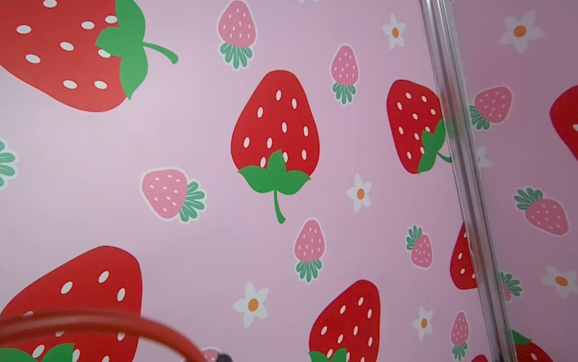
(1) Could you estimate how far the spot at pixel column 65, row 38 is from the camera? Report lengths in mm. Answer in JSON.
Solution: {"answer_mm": 375}
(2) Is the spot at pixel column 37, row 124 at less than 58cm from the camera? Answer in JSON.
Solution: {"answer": true}
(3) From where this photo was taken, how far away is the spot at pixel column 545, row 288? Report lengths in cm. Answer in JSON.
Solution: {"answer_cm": 83.8}
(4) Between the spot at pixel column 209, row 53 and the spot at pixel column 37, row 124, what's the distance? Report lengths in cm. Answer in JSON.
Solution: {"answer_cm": 24.8}
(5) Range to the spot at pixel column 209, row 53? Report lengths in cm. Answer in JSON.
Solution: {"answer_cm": 49.2}
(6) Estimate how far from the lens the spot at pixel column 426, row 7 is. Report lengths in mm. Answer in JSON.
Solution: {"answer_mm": 760}
